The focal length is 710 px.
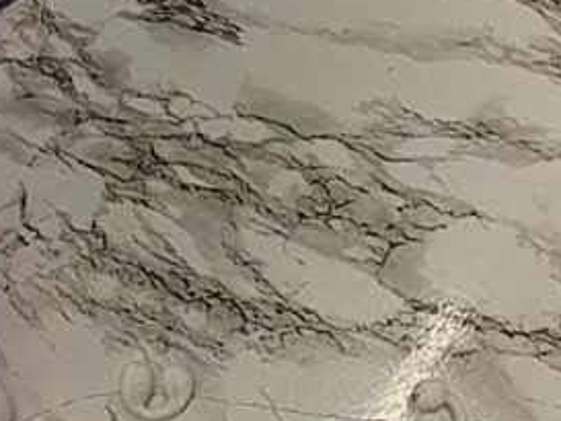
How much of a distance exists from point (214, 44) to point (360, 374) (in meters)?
0.18

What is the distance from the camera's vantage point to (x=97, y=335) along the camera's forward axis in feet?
0.93

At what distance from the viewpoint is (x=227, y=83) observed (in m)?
0.35

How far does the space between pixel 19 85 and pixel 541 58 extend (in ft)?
0.90

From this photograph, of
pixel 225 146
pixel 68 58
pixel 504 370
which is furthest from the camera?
pixel 68 58

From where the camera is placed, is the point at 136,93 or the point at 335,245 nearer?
the point at 335,245

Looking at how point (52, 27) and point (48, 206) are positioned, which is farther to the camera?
point (52, 27)

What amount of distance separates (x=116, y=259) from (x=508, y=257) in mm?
168

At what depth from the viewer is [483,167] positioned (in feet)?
1.04

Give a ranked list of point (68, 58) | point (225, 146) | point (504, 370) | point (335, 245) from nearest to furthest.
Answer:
point (504, 370)
point (335, 245)
point (225, 146)
point (68, 58)

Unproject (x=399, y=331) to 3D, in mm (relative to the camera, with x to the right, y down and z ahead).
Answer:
(48, 49, 280)

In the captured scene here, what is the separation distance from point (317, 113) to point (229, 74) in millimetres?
50

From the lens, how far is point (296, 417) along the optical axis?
10.43 inches

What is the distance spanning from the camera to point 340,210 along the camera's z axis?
0.31 m

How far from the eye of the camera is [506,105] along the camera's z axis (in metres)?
0.33

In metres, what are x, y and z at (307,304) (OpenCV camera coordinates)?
(0.011, 0.038, 0.287)

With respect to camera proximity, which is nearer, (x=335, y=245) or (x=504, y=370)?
(x=504, y=370)

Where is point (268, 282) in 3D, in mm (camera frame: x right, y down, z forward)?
(-5, 30, 293)

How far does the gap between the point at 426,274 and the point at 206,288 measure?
0.299ft

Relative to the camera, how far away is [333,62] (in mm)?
350

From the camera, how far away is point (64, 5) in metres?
0.38

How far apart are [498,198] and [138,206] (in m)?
0.16

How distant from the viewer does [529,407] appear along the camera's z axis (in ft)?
0.86
